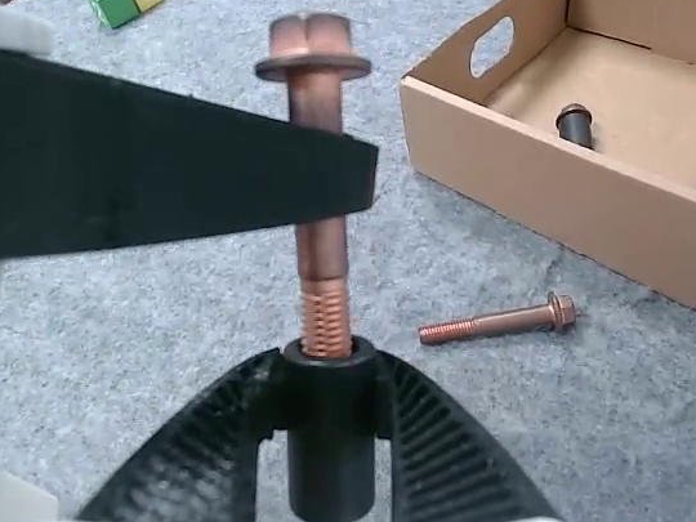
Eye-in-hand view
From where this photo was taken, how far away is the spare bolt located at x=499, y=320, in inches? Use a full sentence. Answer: In camera coordinates, the spare bolt located at x=499, y=320 has a depth of 10.7 in.
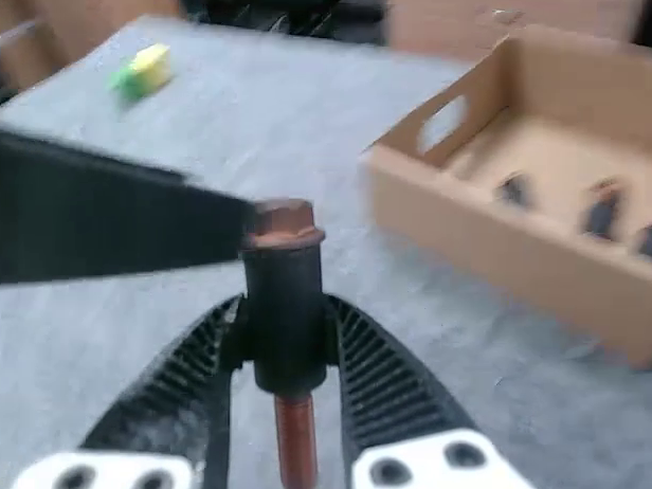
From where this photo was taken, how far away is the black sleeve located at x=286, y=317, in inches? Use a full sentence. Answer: In camera coordinates, the black sleeve located at x=286, y=317 has a depth of 4.7 in.
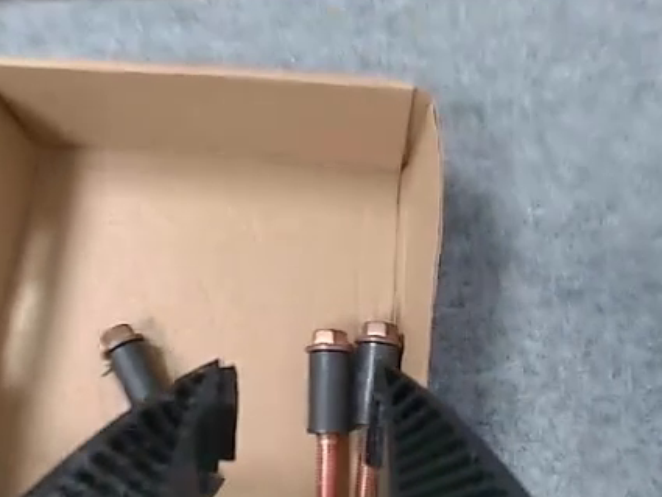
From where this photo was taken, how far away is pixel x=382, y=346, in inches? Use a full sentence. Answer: In camera coordinates, pixel x=382, y=346 has a depth of 11.2 in.
